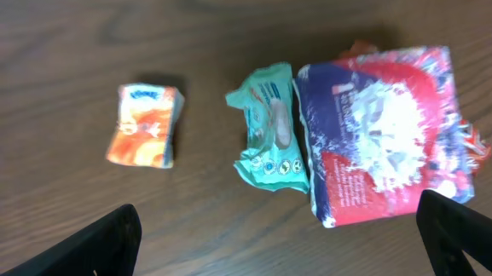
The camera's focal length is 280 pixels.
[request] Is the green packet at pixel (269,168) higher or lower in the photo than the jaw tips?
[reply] The green packet at pixel (269,168) is higher in the photo.
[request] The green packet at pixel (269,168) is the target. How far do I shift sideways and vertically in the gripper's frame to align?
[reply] Go 1 mm left and 65 mm down.
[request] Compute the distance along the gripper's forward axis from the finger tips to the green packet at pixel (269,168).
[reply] Close to 129 mm.
